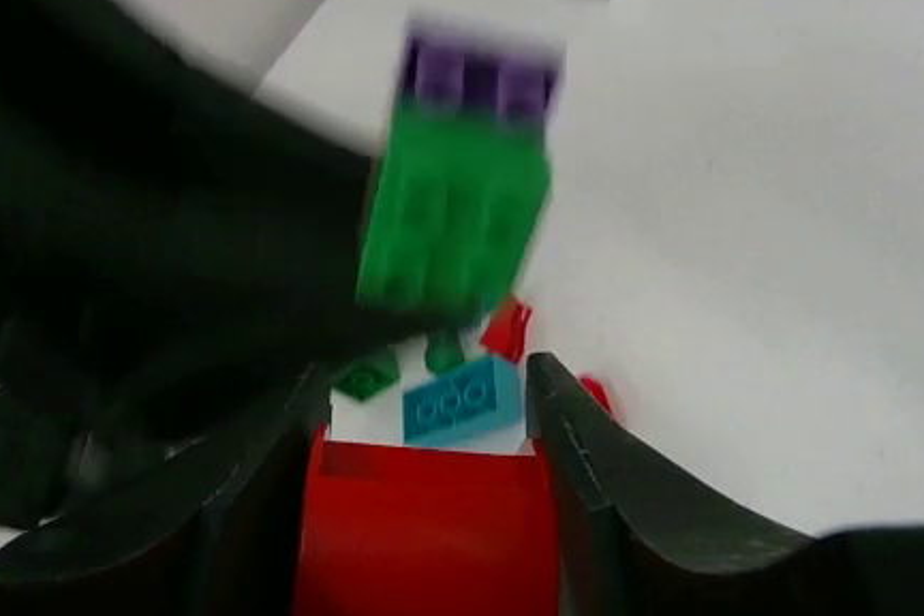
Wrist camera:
**6.9 cm wide hole, the green brick at 463,185 pass or not
Return a boolean.**
true

**For this image, determine the depth of the small teal brick at 467,403.**
From where the picture was taken, the small teal brick at 467,403 is about 43.7 cm away.

**If you stretched a string from the green brick at 463,185 straight to the small teal brick at 467,403, how long would it be?**
The actual distance between the green brick at 463,185 and the small teal brick at 467,403 is close to 29.9 cm.

